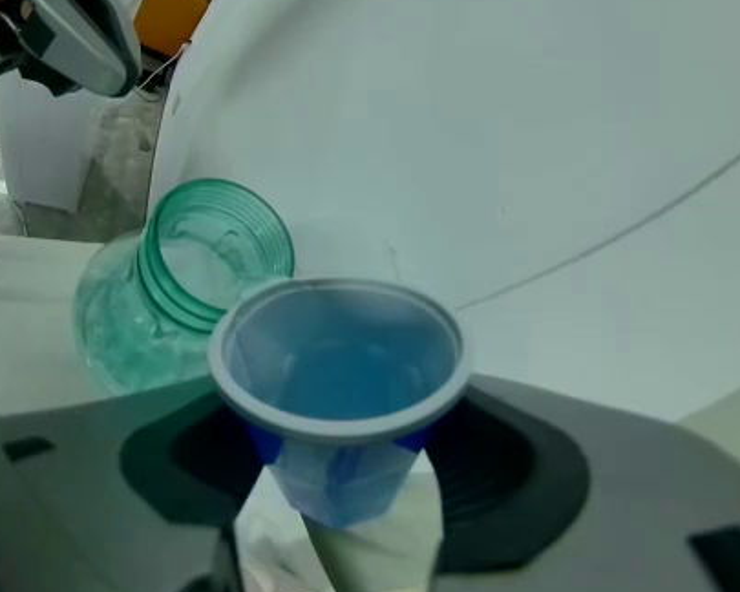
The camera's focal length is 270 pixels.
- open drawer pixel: No open drawer in view.
- Distance (the blue cup @ (335, 373), the spot at pixel (276, 48)): 466 millimetres.
- range to the spot at pixel (251, 50): 357 millimetres.
- the spot at pixel (536, 229) depth estimate: 139 millimetres.
